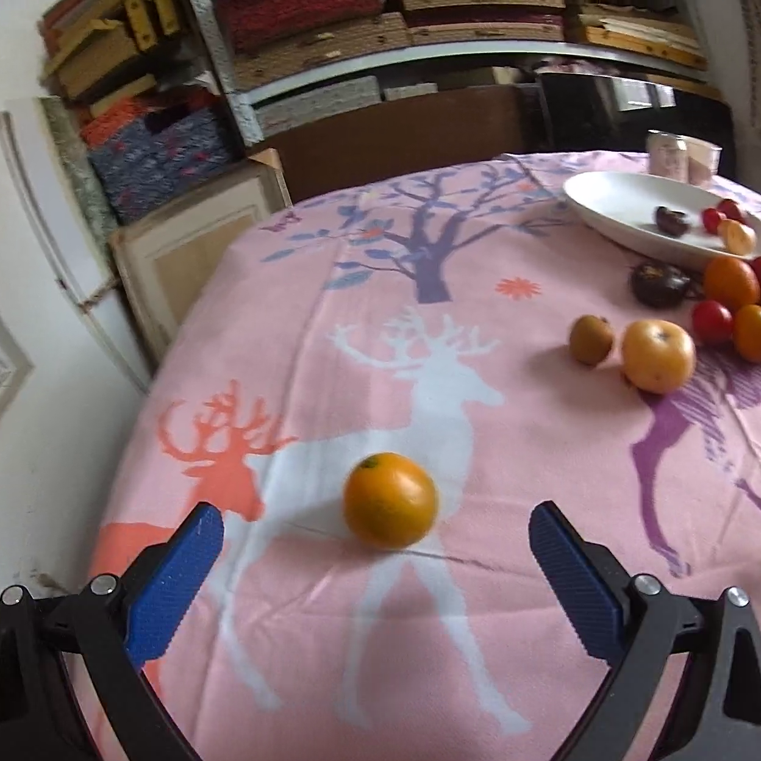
Prompt: Suppose you stand behind the camera facing the same way. Which shoulder, right or left, is the white plate near column 619, row 205 farther from?
1. left
2. right
Response: 1

Prompt: If someone blew on the white plate near column 619, row 205 from the side facing the middle of the photo, which way would it drift in the image, left or right?
1. right
2. left
Response: 1

